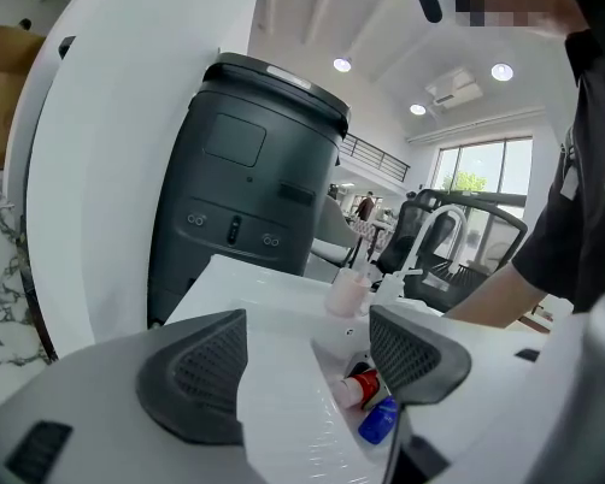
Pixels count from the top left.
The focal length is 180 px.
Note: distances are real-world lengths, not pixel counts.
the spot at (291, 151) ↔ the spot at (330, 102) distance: 18.1 cm
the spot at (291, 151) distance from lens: 48.8 cm
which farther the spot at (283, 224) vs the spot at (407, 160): the spot at (407, 160)
